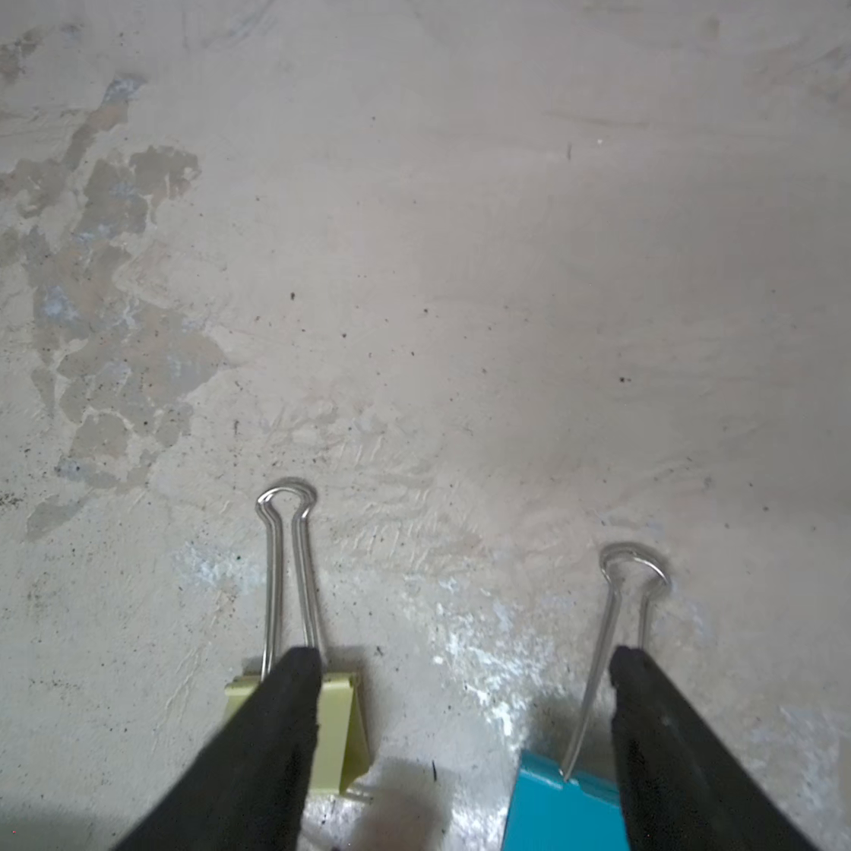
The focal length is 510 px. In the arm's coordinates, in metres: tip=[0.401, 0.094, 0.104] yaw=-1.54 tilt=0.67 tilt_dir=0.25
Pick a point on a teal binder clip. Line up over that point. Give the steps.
Teal binder clip: at (561, 805)
Spot straight below the gripper: (513, 595)
Gap right in the image ≈ 0.015 m
Gap up in the image ≈ -0.051 m
Image right, in the arm's axes = (cos(yaw), sin(yaw)) = (cos(-1.54), sin(-1.54)) = (0.031, -1.000)
Image up, in the arm's axes = (-sin(yaw), cos(yaw)) = (1.000, 0.031)
Move = gap right × image right + gap up × image up = 0.015 × (0.031, -1.000) + (-0.051) × (1.000, 0.031) = (-0.051, -0.017) m
Target = tip + move = (0.401, 0.094) + (-0.051, -0.017) = (0.350, 0.077) m
Length of the move = √((-0.051)² + (-0.017)²) = 0.054 m
Lined up before moving (within 0.02 m)? 0.054 ≥ 0.02, so no
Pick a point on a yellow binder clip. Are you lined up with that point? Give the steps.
Yellow binder clip: at (344, 757)
Spot straight below the gripper: (513, 595)
Gap right in the image ≈ -0.054 m
Gap up in the image ≈ -0.045 m
Image right, in the arm's axes = (cos(yaw), sin(yaw)) = (cos(-1.54), sin(-1.54)) = (0.031, -1.000)
Image up, in the arm's axes = (-sin(yaw), cos(yaw)) = (1.000, 0.031)
Move = gap right × image right + gap up × image up = -0.054 × (0.031, -1.000) + (-0.045) × (1.000, 0.031) = (-0.047, 0.053) m
Target = tip + move = (0.401, 0.094) + (-0.047, 0.053) = (0.354, 0.147) m
Length of the move = √((-0.047)² + 0.053²) = 0.071 m
Lined up (within 0.02 m)? 0.071 ≥ 0.02, so no
